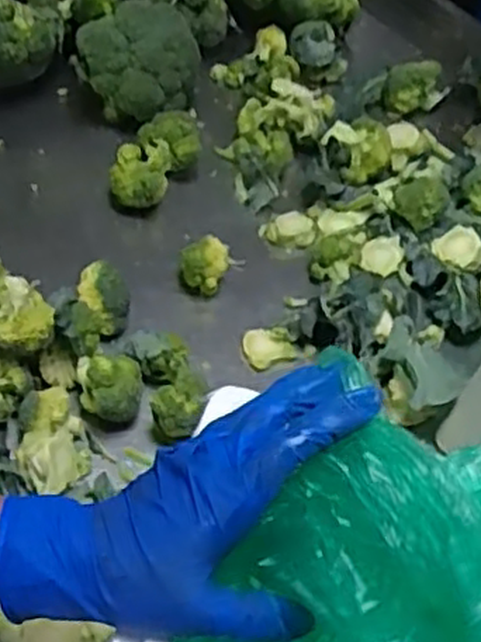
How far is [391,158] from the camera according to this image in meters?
0.966

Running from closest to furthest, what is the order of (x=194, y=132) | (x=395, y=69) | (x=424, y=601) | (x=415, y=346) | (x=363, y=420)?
(x=424, y=601) < (x=363, y=420) < (x=415, y=346) < (x=194, y=132) < (x=395, y=69)

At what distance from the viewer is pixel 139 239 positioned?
0.868 m

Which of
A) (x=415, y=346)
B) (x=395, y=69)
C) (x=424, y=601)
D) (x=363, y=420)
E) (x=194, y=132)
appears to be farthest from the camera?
(x=395, y=69)

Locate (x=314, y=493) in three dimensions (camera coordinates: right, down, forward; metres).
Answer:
(0.035, 0.083, 0.378)

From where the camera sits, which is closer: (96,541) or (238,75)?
(96,541)

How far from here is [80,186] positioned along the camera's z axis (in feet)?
2.973

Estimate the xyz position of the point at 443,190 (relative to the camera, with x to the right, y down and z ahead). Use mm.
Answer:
(228, -145, 946)

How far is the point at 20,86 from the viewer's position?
97.7 cm

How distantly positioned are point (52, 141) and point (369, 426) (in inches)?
27.19

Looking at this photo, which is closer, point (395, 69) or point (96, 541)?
point (96, 541)

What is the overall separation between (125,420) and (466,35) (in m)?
0.854

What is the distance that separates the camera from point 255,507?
0.355m

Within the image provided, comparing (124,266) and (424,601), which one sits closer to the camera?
(424,601)

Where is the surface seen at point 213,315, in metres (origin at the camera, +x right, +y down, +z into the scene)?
(-0.029, -0.005, 0.830)

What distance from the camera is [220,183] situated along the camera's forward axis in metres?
0.958

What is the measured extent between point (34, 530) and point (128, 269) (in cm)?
51.1

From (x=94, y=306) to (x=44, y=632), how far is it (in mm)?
329

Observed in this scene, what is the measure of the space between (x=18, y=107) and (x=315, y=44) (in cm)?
37.7

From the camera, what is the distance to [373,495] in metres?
0.365

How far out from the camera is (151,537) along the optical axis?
1.154 feet

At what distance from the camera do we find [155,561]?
347 mm

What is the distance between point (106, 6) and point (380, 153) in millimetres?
358
